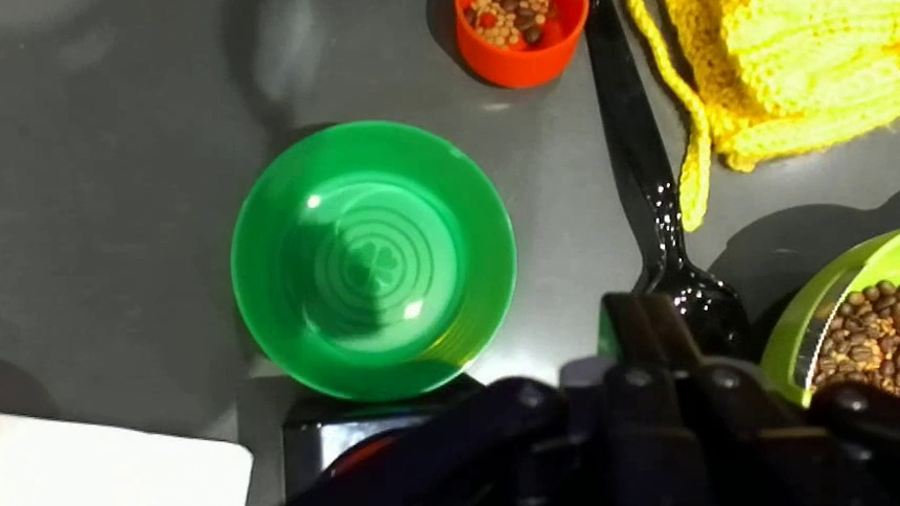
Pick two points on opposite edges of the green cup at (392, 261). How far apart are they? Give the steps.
True size ≈ 12.0 cm
Endpoints: (230, 261), (515, 261)
Size in the image = 515 − 230 = 285 px
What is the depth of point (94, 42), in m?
0.351
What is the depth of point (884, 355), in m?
0.414
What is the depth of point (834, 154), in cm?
43.4
